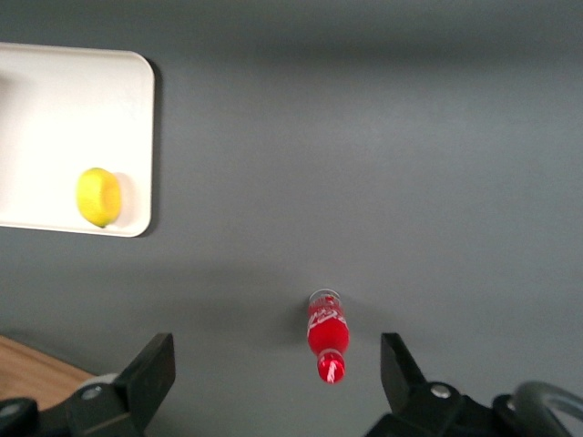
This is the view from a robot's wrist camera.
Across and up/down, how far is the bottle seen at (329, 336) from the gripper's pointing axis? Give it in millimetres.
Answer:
Right by 46 mm, down by 107 mm
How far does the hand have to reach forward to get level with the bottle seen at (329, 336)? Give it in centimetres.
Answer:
Around 22.4 cm
